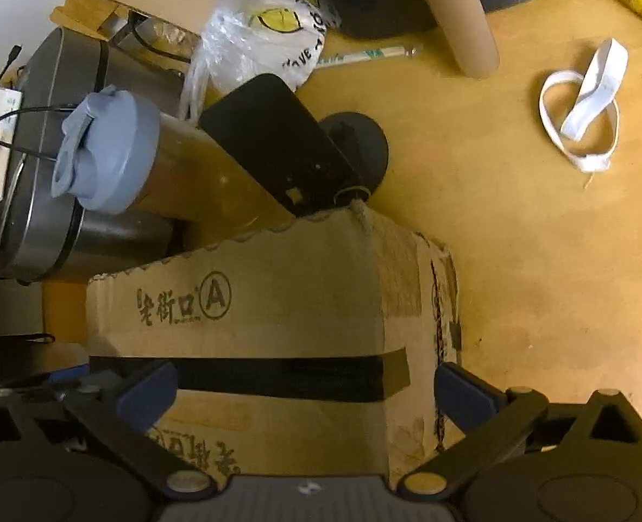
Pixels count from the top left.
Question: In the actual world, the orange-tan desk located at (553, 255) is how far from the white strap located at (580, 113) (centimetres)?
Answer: About 9.9 centimetres apart.

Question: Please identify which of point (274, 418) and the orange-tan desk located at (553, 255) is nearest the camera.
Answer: Point (274, 418), I think.

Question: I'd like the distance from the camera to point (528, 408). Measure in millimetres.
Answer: 78 millimetres.

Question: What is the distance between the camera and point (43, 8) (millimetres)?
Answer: Roughly 519 millimetres from the viewpoint.

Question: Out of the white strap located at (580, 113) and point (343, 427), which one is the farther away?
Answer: The white strap located at (580, 113) sits farther back.

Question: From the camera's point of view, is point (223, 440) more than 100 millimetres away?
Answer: yes

